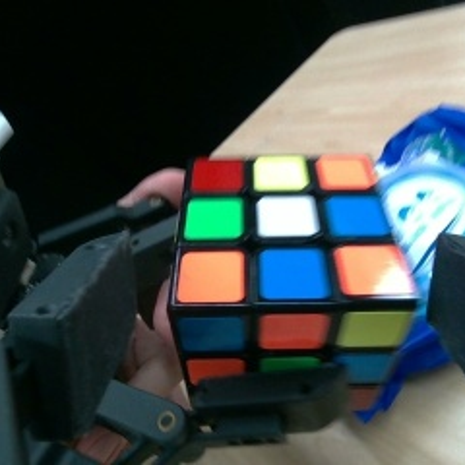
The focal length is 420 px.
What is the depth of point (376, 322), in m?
0.098
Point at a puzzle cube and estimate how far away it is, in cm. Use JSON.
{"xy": [295, 295], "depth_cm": 9.5}
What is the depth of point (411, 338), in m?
0.187
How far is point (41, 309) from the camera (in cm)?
6.3
